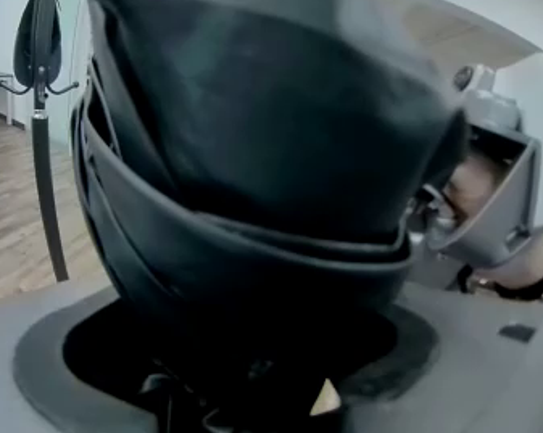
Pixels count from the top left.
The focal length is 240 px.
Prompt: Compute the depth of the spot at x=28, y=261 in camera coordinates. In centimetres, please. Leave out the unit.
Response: 105.2

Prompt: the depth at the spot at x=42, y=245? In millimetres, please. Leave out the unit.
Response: 1179

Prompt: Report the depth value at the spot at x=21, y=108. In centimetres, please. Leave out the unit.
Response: 194.3

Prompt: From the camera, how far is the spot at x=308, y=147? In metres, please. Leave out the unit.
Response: 0.051

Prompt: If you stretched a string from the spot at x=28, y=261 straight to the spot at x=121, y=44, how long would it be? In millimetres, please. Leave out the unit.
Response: 1739

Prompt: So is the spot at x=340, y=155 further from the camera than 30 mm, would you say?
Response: Yes

